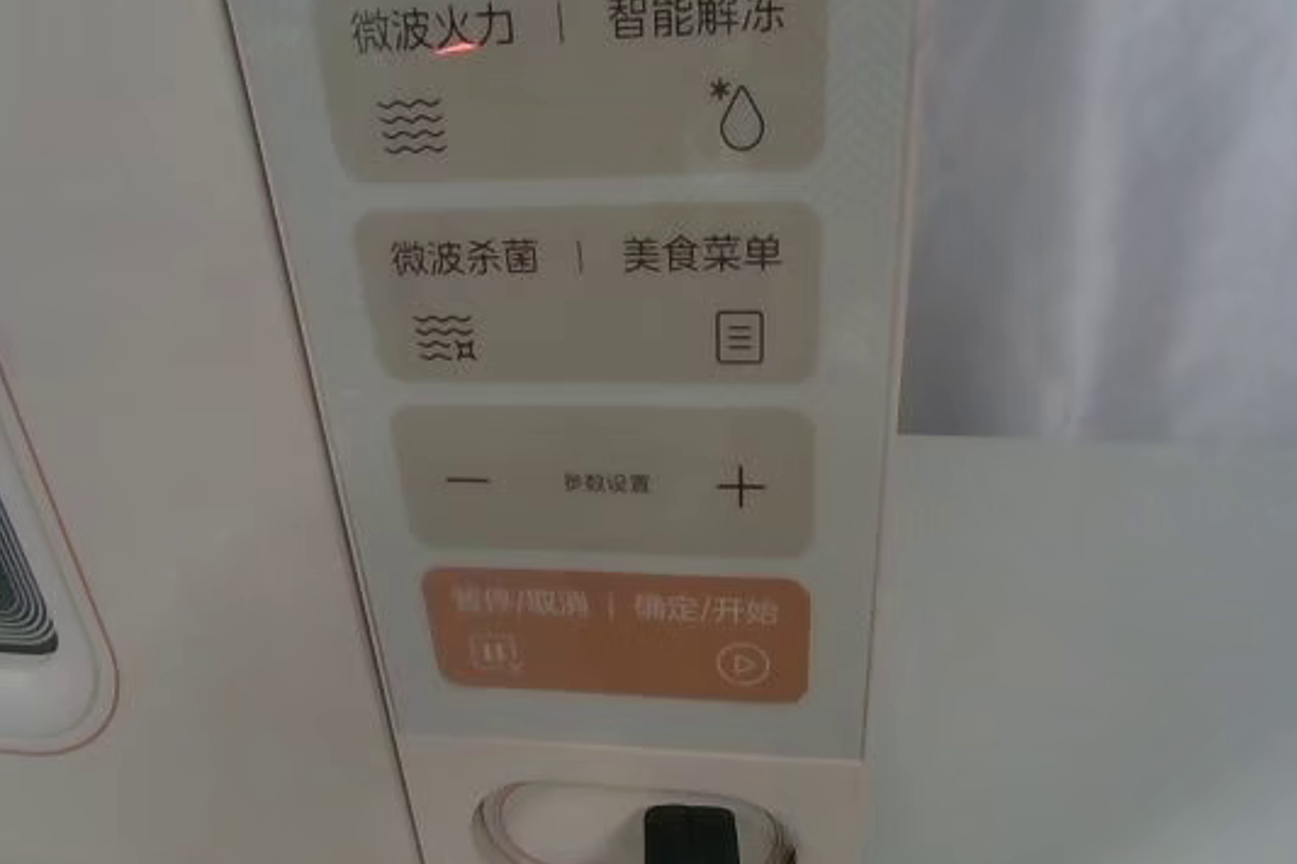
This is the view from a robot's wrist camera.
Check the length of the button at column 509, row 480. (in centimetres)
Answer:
6 cm
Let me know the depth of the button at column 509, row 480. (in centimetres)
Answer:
14 cm
